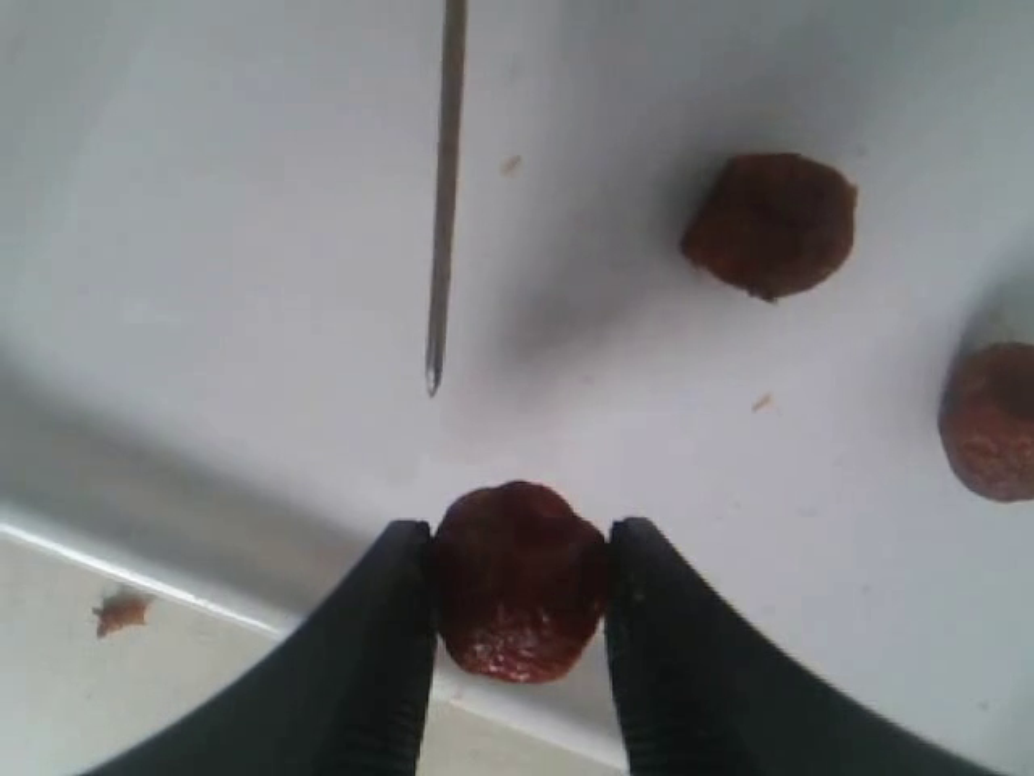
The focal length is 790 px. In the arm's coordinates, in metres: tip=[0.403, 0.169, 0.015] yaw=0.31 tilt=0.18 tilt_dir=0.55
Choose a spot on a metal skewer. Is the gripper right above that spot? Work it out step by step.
Metal skewer: pixel (454, 36)
Where the gripper would land: (525, 580)
Offset right in the picture ≈ -0.007 m
Offset up in the picture ≈ 0.078 m
Picture right, in the arm's axes = (cos(yaw), sin(yaw)) = (cos(0.31), sin(0.31)) = (0.952, 0.305)
Picture up, in the arm's axes = (-sin(yaw), cos(yaw)) = (-0.305, 0.952)
Move = offset right × picture right + offset up × picture up = -0.007 × (0.952, 0.305) + 0.078 × (-0.305, 0.952) = (-0.030, 0.072) m
Goal = tip + move = (0.403, 0.169) + (-0.030, 0.072) = (0.373, 0.241) m
Distance to move = √((-0.030)² + 0.072²) = 0.078 m
Lined up (within 0.02 m)? 0.078 ≥ 0.02, so no
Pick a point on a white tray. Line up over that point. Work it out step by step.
White tray: pixel (220, 421)
Where the gripper would land: (525, 580)
Offset right in the picture ≈ -0.048 m
Offset up in the picture ≈ 0.015 m
Picture right, in the arm's axes = (cos(yaw), sin(yaw)) = (cos(0.31), sin(0.31)) = (0.952, 0.305)
Picture up, in the arm's axes = (-sin(yaw), cos(yaw)) = (-0.305, 0.952)
Move = offset right × picture right + offset up × picture up = -0.048 × (0.952, 0.305) + 0.015 × (-0.305, 0.952) = (-0.050, 0.000) m
Goal = tip + move = (0.403, 0.169) + (-0.050, 0.000) = (0.353, 0.169) m
Distance to move = √((-0.050)² + 0.000²) = 0.050 m
Lined up to begin with (within 0.02 m)? 0.050 ≥ 0.02, so no
